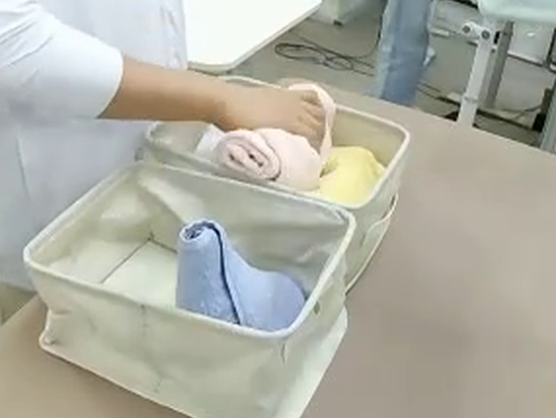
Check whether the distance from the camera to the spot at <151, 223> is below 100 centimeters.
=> yes
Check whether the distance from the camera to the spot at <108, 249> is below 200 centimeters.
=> yes
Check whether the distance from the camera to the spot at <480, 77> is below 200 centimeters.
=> no
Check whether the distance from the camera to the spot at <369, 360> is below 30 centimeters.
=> no
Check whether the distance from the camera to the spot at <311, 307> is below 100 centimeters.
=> yes
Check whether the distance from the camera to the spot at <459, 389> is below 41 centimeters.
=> no
